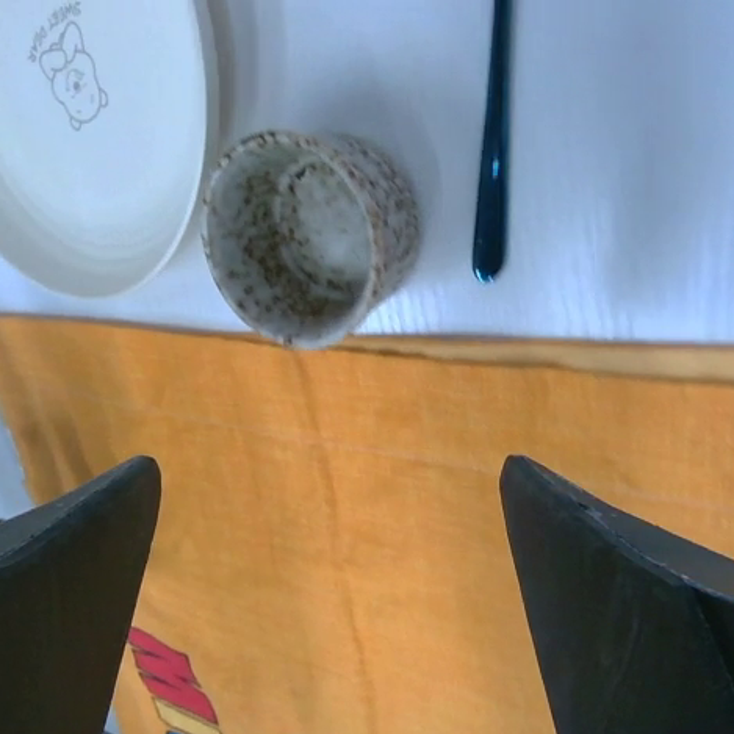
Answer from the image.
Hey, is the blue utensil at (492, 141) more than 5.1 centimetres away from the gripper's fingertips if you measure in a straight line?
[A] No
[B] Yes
[B]
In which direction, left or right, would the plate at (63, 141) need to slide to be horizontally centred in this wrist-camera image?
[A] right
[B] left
[A]
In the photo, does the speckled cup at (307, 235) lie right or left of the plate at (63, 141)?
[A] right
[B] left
[A]
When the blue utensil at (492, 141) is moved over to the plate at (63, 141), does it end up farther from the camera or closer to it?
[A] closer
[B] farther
[B]
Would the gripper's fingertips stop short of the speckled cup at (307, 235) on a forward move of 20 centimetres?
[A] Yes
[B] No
[B]
